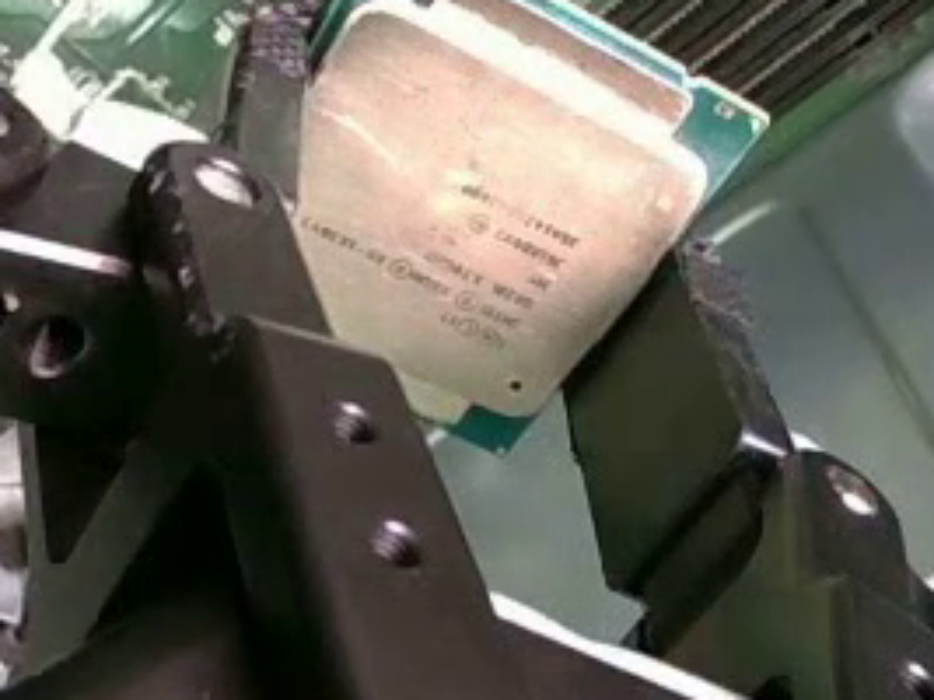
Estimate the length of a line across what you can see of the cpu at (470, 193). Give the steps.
True size ≈ 4.2 cm
Endpoints: (305, 99), (639, 290)
Size in the image = √((639 - 305)² + (290 - 99)²) = 385 px
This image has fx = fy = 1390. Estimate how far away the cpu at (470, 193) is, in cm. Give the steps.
Depth = focal length × true size / size in the image = 1390 × 4.2 / 385 = 15.2 cm
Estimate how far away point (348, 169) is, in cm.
14.3
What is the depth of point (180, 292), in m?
0.101
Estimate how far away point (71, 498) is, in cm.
10.8
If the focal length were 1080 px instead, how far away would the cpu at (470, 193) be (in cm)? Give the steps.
Depth = focal length × true size / size in the image = 1080 × 4.2 / 385 = 11.8 cm
